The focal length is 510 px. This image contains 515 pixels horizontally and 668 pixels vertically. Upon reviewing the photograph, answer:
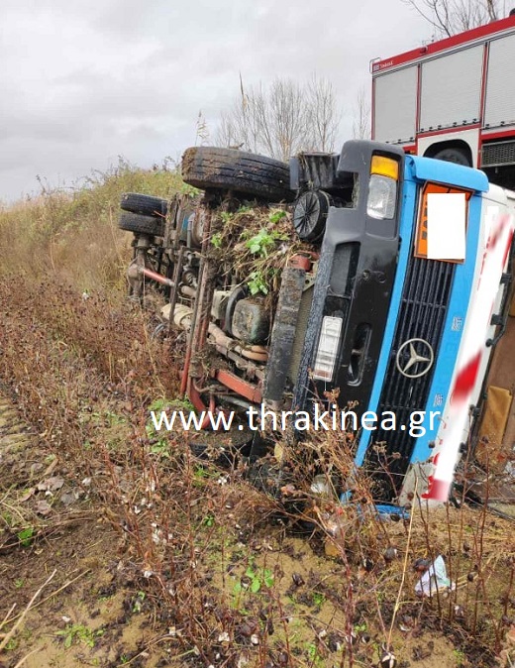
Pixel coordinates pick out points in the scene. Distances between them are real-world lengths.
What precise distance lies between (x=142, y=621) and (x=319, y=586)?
0.74 m

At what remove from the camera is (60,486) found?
301 centimetres

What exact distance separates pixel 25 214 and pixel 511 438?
14.3 meters

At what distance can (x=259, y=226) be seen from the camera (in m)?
3.13

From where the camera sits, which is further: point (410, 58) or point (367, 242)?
point (410, 58)

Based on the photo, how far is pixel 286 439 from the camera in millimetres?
2330

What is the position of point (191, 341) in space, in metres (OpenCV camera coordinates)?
(-0.43, 0.05, 3.38)

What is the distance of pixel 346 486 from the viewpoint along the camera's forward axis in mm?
2018

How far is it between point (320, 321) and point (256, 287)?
71 cm

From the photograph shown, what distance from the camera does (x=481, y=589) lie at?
6.74 feet

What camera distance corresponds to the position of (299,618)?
2.00m

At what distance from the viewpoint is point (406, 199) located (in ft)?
7.63

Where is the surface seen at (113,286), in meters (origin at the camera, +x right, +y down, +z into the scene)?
(-2.30, -0.75, 8.20)

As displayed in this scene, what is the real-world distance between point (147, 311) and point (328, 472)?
11.8 feet

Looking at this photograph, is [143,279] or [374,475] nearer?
[374,475]

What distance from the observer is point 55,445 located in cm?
312

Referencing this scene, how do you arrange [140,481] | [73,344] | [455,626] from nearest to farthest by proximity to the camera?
1. [455,626]
2. [140,481]
3. [73,344]

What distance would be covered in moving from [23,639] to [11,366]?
2.82m

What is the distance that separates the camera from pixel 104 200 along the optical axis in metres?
14.0

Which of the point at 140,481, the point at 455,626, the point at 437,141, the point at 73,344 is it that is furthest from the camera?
the point at 437,141

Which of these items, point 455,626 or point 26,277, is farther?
point 26,277

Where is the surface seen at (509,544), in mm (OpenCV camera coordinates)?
(1088, 908, 2215)

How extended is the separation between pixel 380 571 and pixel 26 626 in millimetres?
1434
